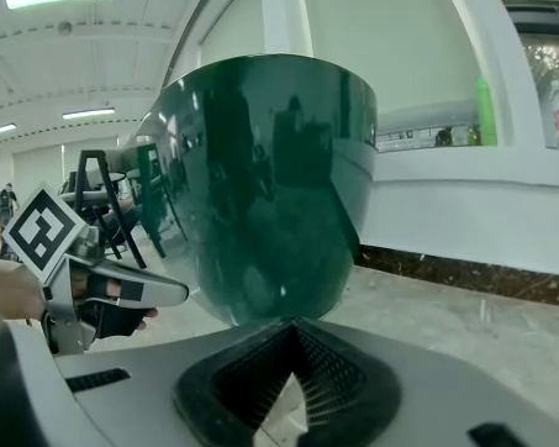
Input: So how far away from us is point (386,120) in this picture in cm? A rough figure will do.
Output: 67 cm
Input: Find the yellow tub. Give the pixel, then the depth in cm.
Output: I can't tell, because I don't see any yellow tub.
